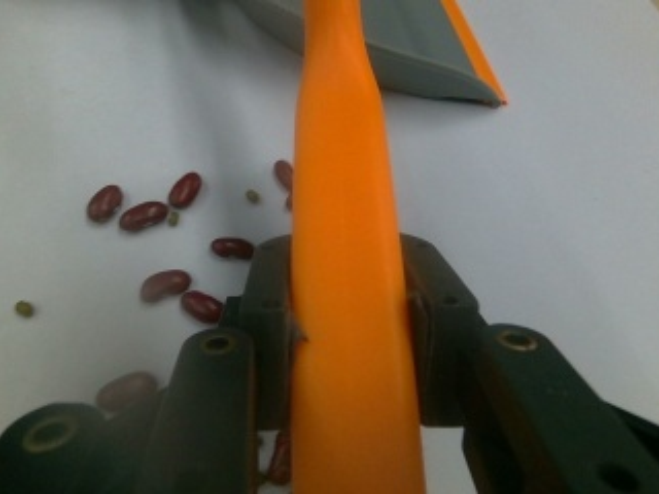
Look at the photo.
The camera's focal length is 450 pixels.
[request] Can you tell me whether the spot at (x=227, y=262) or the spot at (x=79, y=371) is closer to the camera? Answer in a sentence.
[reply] It looks like the spot at (x=79, y=371) is nearer.
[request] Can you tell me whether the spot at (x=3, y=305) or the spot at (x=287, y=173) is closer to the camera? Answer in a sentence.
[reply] It looks like the spot at (x=3, y=305) is nearer.
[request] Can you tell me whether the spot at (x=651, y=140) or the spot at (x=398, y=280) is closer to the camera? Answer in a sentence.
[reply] It looks like the spot at (x=398, y=280) is nearer.
